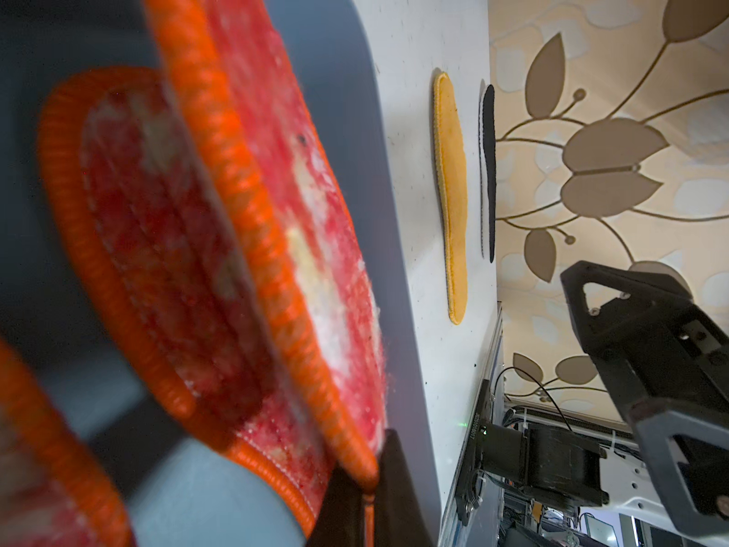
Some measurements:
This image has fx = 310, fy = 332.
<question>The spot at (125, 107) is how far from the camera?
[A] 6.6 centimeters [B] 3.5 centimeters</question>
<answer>A</answer>
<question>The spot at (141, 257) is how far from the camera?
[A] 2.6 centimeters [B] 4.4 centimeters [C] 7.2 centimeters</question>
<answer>C</answer>
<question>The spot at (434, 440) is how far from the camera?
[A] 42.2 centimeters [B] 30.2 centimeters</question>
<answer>B</answer>
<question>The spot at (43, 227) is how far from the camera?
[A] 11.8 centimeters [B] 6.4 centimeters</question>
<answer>B</answer>
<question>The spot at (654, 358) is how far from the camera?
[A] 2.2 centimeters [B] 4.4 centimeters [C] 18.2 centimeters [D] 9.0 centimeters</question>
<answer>C</answer>
